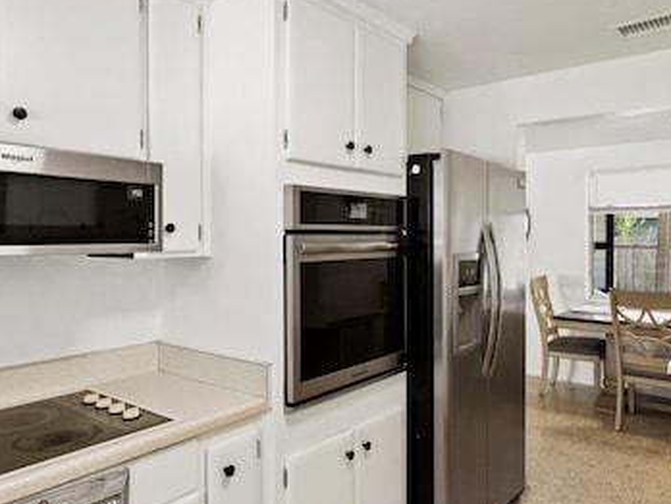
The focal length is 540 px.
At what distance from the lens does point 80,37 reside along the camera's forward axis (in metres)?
1.73

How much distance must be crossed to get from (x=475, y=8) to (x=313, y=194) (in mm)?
1095

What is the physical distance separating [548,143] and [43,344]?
4123 millimetres

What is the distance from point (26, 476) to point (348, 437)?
1.11m

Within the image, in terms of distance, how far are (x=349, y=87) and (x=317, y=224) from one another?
0.59 meters

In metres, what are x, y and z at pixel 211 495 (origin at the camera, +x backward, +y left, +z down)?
(-1.74, 0.38, 0.75)

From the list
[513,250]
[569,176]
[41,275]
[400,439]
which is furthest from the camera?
[569,176]

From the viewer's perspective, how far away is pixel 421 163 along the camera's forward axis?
2.34m

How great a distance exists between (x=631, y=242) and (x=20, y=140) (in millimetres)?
5116

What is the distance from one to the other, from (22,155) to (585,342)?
4.53 meters

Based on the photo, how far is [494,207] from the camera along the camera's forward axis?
263cm

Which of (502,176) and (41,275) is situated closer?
(41,275)

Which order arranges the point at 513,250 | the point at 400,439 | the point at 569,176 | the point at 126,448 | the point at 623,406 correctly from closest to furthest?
the point at 126,448 < the point at 400,439 < the point at 513,250 < the point at 623,406 < the point at 569,176

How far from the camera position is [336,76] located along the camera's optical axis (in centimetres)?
206

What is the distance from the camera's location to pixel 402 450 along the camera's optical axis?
2395 millimetres

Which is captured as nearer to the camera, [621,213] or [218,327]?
[218,327]

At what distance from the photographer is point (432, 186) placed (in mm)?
2313

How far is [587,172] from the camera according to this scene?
5.19 meters

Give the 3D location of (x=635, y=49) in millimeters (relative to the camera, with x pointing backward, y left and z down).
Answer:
(-2581, -1511, -1020)

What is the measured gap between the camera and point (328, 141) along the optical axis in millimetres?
2024

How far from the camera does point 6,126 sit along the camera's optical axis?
1.59 metres

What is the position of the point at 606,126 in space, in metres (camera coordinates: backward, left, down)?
(-3.77, -1.98, -0.92)

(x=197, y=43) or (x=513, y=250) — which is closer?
(x=197, y=43)
